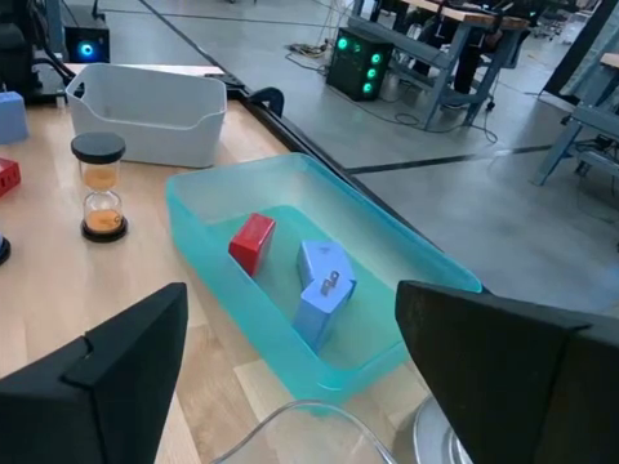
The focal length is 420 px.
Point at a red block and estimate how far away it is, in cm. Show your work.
Location: (249, 246)
Endpoints: (236, 233), (266, 249)
Size in the image = √((266 − 236)² + (249 − 233)²) = 34 px
Physical size ≈ 3.1 cm
Distance = focal length × physical size ÷ size in the image = 420 × 3.1 ÷ 34 = 38.3 cm
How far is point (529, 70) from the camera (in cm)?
507.2
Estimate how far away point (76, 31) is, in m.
2.29
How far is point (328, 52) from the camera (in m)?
4.35
